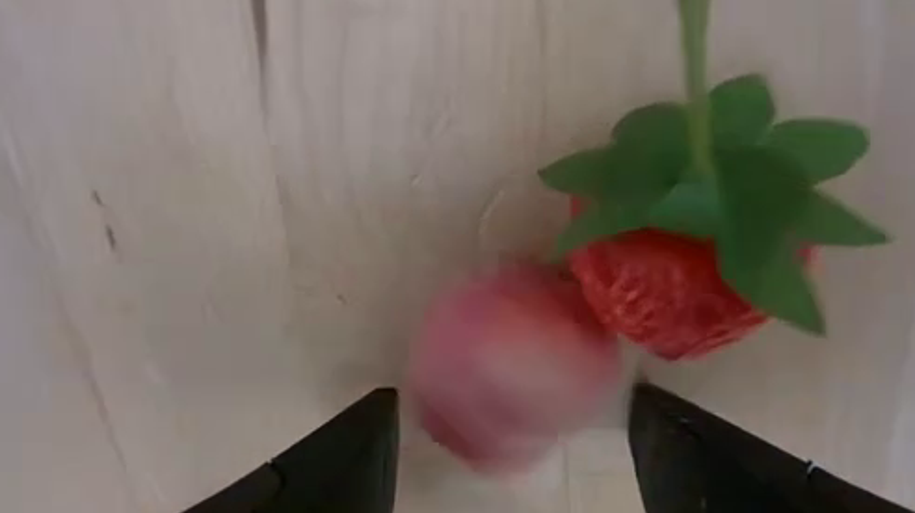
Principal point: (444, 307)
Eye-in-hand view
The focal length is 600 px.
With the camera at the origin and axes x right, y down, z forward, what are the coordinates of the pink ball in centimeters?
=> (1.0, 0.9, 9.0)
